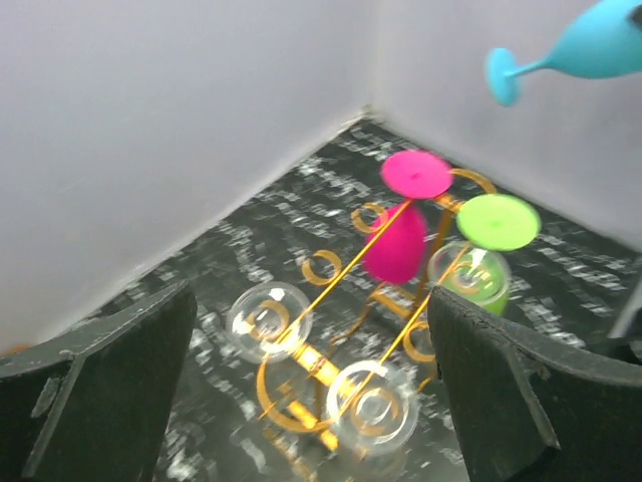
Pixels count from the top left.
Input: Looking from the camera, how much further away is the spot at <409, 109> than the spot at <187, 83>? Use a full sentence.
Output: The distance from the camera to the spot at <409, 109> exceeds that to the spot at <187, 83> by 33.8 centimetres.
